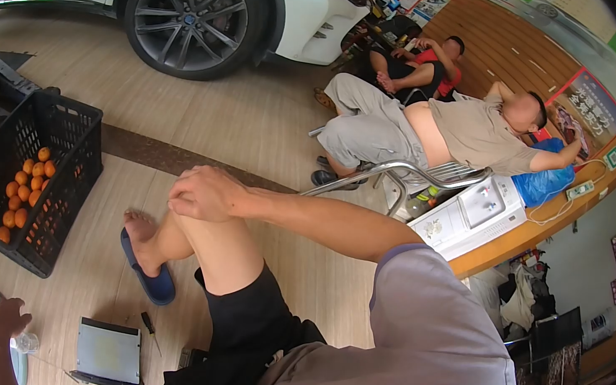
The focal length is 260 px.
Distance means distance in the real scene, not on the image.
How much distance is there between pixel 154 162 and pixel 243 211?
708 mm

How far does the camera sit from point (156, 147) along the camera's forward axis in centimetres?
89.6

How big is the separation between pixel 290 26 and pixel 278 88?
594mm

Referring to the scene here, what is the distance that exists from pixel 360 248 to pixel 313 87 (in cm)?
180.5

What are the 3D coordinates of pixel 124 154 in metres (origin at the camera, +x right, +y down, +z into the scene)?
(-0.681, -0.166, 0.785)

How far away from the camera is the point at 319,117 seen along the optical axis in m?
1.71

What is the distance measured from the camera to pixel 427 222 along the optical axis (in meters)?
1.44

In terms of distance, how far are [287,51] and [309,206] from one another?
42.20 inches

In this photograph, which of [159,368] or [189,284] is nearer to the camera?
[159,368]

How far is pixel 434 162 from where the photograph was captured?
41.01 inches

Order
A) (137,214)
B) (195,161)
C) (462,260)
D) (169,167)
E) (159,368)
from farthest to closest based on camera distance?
(462,260) > (195,161) > (169,167) > (137,214) > (159,368)

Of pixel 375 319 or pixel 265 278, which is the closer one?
pixel 375 319

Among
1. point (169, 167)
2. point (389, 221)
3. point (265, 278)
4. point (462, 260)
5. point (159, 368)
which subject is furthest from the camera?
point (462, 260)

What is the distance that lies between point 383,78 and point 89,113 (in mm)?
1611

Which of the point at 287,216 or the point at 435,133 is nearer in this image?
the point at 287,216

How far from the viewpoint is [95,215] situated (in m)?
0.61

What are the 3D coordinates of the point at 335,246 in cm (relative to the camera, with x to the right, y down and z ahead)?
(3.9, 7.5, 35.6)

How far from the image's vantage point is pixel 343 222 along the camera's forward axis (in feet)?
1.14

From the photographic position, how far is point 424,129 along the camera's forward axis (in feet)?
3.30

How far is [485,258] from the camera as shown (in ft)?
4.21

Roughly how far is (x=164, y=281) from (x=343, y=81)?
46.26 inches

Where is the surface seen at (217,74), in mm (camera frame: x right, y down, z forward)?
(-468, -654, 1229)

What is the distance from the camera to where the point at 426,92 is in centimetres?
153.9
